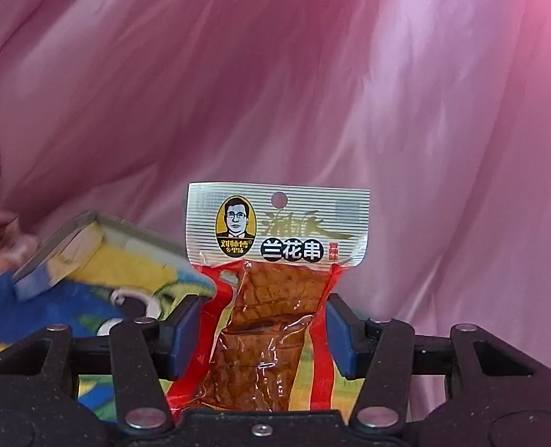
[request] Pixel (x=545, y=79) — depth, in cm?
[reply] 37.5 cm
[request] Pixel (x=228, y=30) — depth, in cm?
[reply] 42.3 cm
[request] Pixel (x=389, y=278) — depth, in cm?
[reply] 40.3 cm
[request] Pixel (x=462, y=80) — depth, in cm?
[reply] 31.2 cm
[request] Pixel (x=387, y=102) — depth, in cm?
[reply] 34.0 cm
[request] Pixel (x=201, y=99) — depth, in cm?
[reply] 45.7 cm
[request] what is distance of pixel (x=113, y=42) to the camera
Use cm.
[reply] 28.4 cm
